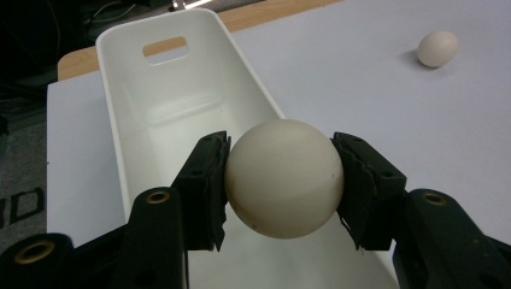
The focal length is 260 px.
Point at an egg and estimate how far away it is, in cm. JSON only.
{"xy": [285, 172], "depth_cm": 8.0}
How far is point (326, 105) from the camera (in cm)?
28.7
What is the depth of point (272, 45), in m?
0.354
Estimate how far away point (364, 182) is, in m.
0.077
